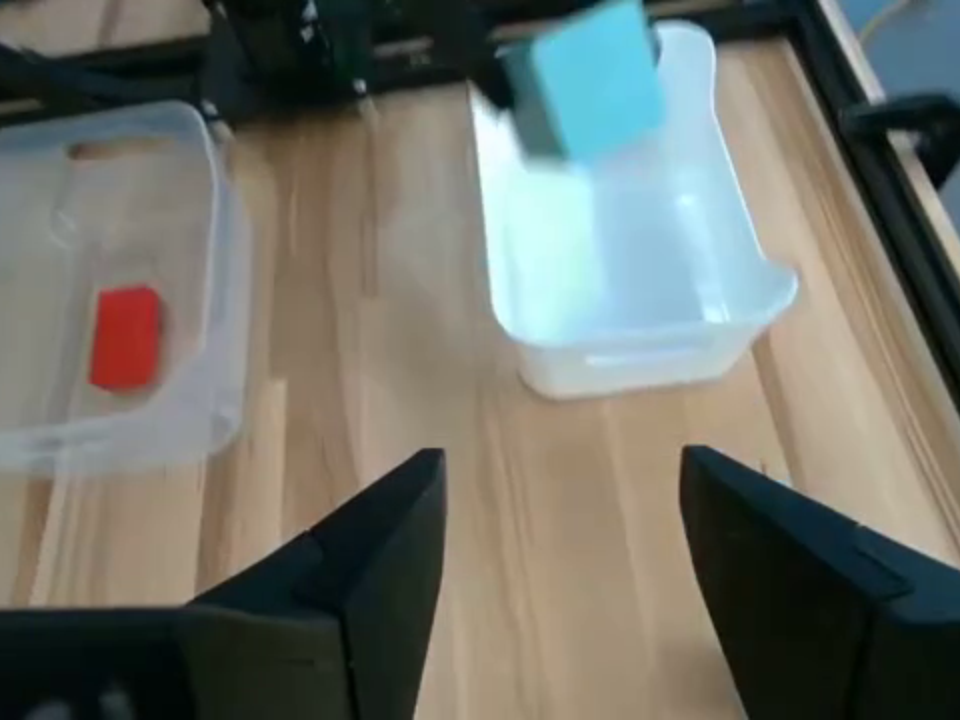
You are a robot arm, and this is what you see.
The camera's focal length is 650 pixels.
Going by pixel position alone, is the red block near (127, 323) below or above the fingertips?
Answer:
above
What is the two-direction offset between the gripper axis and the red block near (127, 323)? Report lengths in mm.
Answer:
left: 242, down: 58
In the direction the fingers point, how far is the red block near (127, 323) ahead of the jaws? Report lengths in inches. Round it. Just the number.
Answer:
11
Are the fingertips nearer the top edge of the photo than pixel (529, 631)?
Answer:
yes
